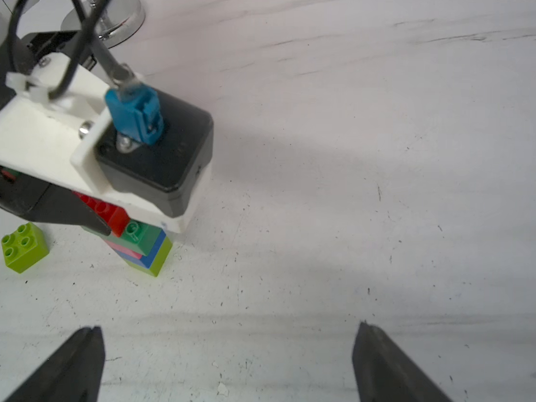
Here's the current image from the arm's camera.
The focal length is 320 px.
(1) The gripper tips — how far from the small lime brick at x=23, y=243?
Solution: 29.0 centimeters
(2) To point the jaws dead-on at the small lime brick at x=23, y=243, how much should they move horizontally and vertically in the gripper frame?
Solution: left 19.7 centimeters, down 11.6 centimeters
